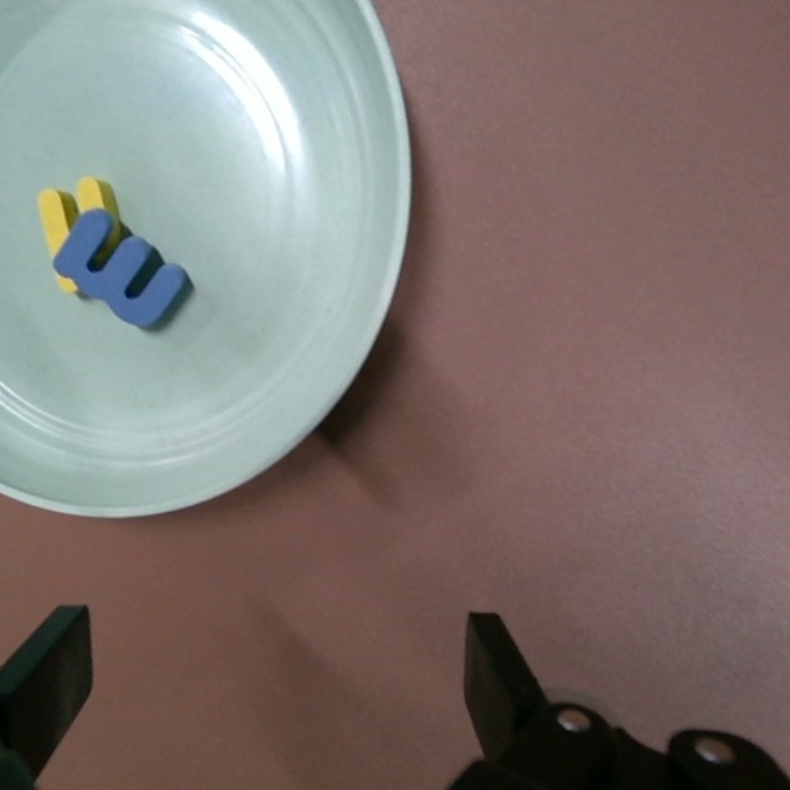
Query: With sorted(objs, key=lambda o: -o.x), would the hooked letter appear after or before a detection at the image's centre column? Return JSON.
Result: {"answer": "after"}
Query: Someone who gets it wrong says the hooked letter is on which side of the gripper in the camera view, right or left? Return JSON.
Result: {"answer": "right"}
